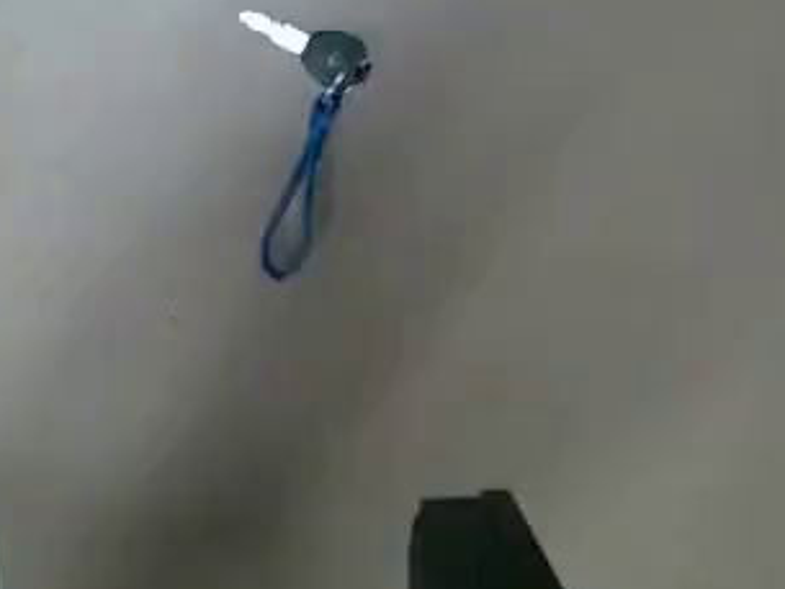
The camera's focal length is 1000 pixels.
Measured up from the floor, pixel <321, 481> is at 0.0 centimeters.
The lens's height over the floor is 48.5 centimeters.
